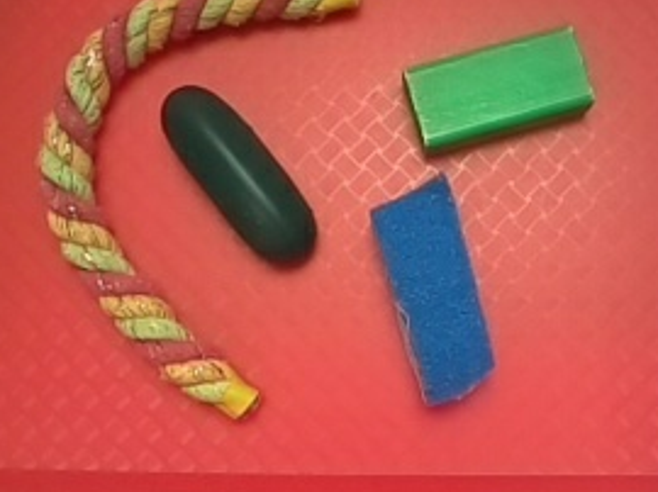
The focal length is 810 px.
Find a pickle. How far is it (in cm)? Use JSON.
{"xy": [237, 176], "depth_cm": 26.9}
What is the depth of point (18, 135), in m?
0.293
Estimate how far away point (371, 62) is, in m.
0.291
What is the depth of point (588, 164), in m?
0.285
